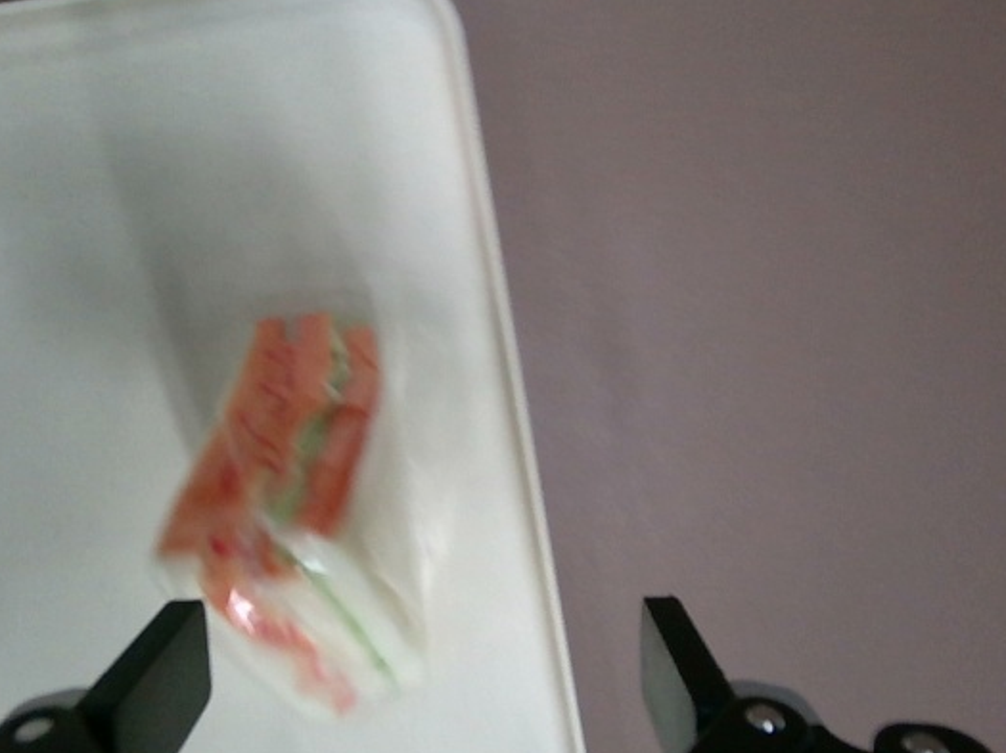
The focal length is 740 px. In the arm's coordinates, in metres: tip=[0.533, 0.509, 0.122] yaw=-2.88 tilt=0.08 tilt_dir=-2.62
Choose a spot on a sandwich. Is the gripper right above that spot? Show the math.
Sandwich: at (303, 501)
Where the gripper would land: (429, 457)
Gap right in the image ≈ -0.033 m
Gap up in the image ≈ 0.011 m, after correcting for the viewing angle (in raw pixels, the point is below the landing spot)
Image right, in the arm's axes = (cos(yaw), sin(yaw)) = (cos(-2.88), sin(-2.88)) = (-0.966, -0.259)
Image up, in the arm's axes = (-sin(yaw), cos(yaw)) = (0.259, -0.966)
Move = gap right × image right + gap up × image up = -0.033 × (-0.966, -0.259) + 0.011 × (0.259, -0.966) = (0.035, -0.002) m
Target = tip + move = (0.533, 0.509) + (0.035, -0.002) = (0.568, 0.507) m
Distance to move = √(0.035² + (-0.002)²) = 0.035 m
Lined up (within 0.02 m)? 0.035 ≥ 0.02, so no
